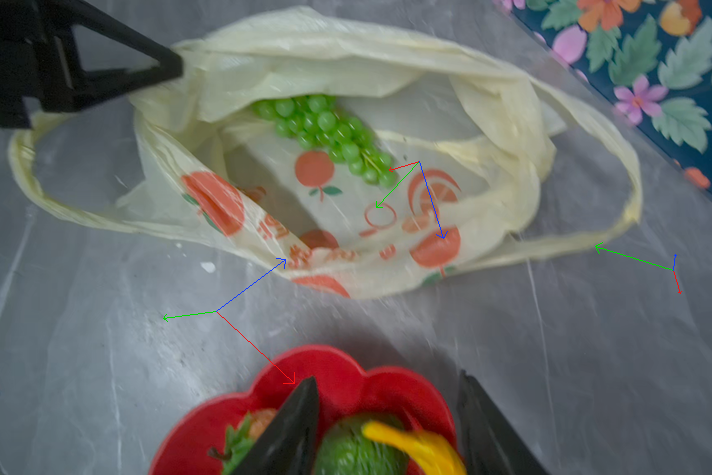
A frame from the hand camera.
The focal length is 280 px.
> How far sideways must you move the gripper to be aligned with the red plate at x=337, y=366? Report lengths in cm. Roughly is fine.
left: 4 cm
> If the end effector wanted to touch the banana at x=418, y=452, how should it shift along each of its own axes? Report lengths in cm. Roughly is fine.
right: 3 cm / down: 13 cm / forward: 5 cm
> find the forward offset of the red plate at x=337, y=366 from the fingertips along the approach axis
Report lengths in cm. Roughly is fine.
approx. 9 cm
